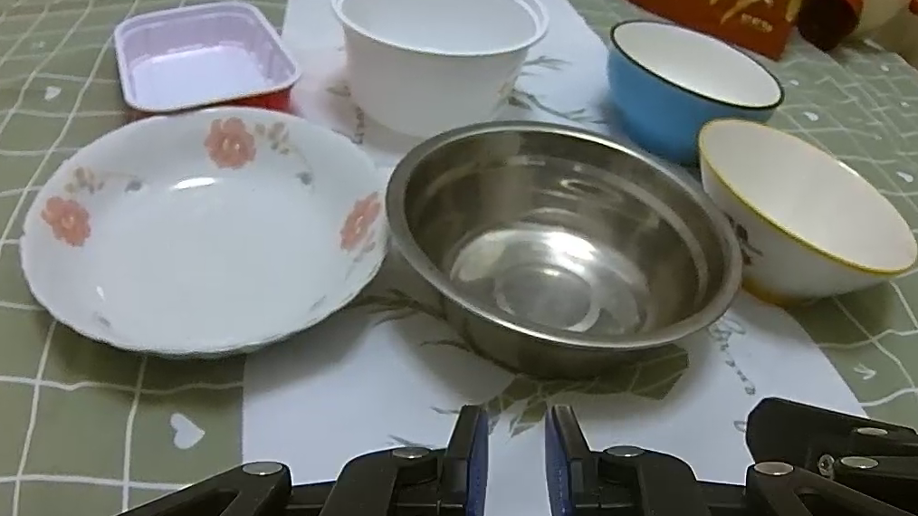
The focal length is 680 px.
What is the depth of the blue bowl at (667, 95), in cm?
47.8
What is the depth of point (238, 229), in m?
0.337
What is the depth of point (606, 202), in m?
0.374
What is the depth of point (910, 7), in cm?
80.0
